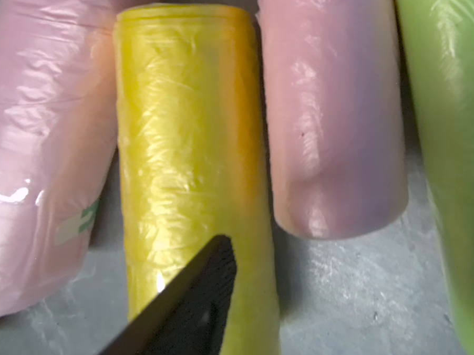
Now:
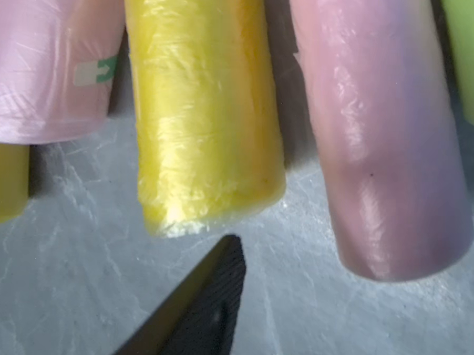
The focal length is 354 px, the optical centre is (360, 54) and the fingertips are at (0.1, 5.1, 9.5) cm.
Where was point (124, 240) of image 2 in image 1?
out of view
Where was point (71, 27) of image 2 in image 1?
[56, 190]
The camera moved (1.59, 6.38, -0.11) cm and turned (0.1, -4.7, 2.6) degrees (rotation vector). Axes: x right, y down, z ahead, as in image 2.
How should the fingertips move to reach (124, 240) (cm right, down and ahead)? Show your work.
In image 1: out of view, so can't triangulate
Depth by eye ≈ 17.7 cm
Right of the camera ≈ -11.8 cm
Down from the camera ≈ 8.7 cm
From the fingertips = (right, down, depth) − fingertips = (-11.8, 8.7, 17.7) − (0.1, 5.1, 9.5) = (-11.9, 3.6, 8.2) cm
Between the fingers? no
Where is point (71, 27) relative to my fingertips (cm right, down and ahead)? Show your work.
In image 1: (56, 190)
Lens distortion: small
Without the rotation = (56, 190) rotated by (-0.1, 4.7, -2.6) degrees = (109, 194)
Shift in y = 194 − 27 = 167 px
Pixels from centre = 194 − 54 = 140 px
Depth = (focal length × move down − pixels from centre × move ahead) / shift = (354 × 6.38 − 140 × (-0.11)) / 167 = (2258.52 − (-15.4)) / 167 = 2273.92 / 167 = 13.6 cm
Right of the camera = (x − centre x) × depth / focal length = (71 − 360) × 13.6 / 354 = -11.1 cm
Down from the camera = (y − centre y) × depth / focal length = (27 − 54) × 13.6 / 354 = -1.0 cm
From the fingertips = (right, down, depth) − fingertips = (-11.1, -1.0, 13.6) − (0.1, 5.1, 9.5) = (-11.2, -6.1, 4.1) cm
Between the fingers? no
